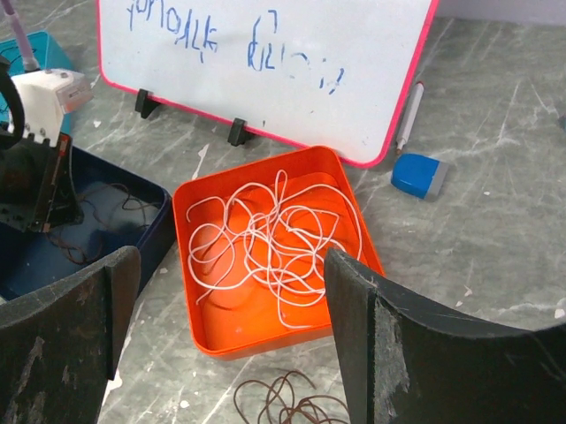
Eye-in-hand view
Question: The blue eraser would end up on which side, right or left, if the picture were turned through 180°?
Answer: Left.

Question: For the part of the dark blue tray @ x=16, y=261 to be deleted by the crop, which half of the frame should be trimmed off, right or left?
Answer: Left.

